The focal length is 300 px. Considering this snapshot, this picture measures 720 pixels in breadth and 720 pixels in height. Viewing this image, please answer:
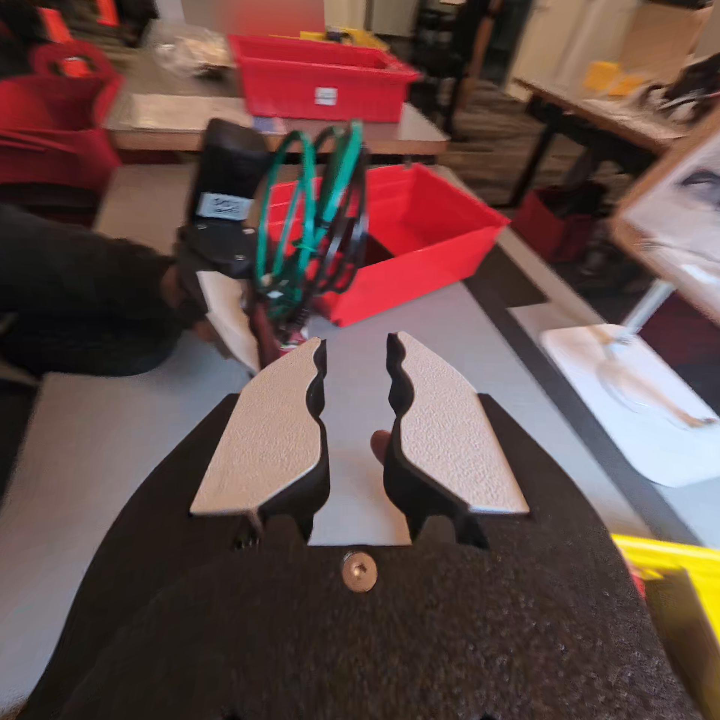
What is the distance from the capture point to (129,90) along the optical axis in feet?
2.32

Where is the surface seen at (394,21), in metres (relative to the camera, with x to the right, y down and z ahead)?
(0.475, -4.640, 4.137)

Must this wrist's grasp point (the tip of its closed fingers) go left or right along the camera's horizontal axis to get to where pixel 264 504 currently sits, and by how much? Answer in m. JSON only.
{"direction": "left", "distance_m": 0.019}

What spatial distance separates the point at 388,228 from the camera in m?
0.58

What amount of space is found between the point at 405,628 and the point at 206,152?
269 millimetres

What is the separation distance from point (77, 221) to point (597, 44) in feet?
18.45

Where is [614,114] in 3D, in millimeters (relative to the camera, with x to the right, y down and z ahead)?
(1162, -1121, 1381)

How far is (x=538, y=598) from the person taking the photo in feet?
0.15

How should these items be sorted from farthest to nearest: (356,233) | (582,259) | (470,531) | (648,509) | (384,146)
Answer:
(582,259), (384,146), (648,509), (356,233), (470,531)

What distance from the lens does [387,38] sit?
4229 millimetres

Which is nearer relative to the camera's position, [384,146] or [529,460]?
[529,460]

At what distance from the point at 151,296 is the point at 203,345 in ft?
0.26

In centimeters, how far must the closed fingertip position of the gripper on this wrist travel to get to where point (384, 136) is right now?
79.3

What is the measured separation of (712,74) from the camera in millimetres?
1401

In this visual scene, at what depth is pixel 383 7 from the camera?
4.04 m

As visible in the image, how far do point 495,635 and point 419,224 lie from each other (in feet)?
2.00

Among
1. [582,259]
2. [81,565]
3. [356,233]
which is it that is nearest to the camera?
[356,233]

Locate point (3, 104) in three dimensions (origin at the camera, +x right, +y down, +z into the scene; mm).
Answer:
(-840, -603, 713)

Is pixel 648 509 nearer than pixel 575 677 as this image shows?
No

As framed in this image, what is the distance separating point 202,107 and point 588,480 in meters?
1.00

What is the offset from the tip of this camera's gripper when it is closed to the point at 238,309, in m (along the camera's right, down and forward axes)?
(-0.091, -0.029, 0.084)

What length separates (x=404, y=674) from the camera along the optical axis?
0.130 feet

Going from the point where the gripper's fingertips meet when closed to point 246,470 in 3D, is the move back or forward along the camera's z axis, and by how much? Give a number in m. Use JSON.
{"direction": "back", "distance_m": 0.074}

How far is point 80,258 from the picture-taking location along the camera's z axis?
0.31 meters

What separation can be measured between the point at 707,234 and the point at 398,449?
16.37 inches

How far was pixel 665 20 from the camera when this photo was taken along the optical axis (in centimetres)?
125.8

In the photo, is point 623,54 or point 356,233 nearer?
point 356,233
